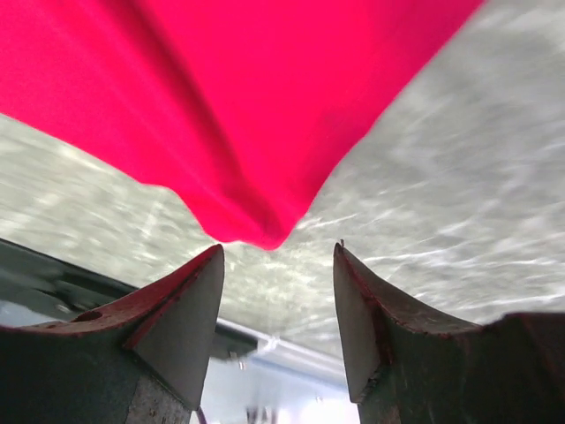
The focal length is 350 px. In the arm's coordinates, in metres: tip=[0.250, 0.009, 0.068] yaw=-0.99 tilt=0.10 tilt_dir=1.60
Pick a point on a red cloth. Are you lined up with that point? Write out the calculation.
Red cloth: at (228, 103)
Going straight down, the gripper lands at: (289, 166)
Error right in the image ≈ -0.029 m
Error up in the image ≈ 0.037 m
Image right, in the arm's axes = (cos(yaw), sin(yaw)) = (cos(-0.99), sin(-0.99)) = (0.549, -0.836)
Image up, in the arm's axes = (-sin(yaw), cos(yaw)) = (0.836, 0.549)
Move = error right * image right + error up * image up = -0.029 * (0.549, -0.836) + 0.037 * (0.836, 0.549) = (0.015, 0.045) m
Target = tip + move = (0.250, 0.009) + (0.015, 0.045) = (0.265, 0.054) m
Length of the move = sqrt(0.015^2 + 0.045^2) = 0.047 m
Lined up (within 0.02 m)? 0.047 >= 0.02, so no
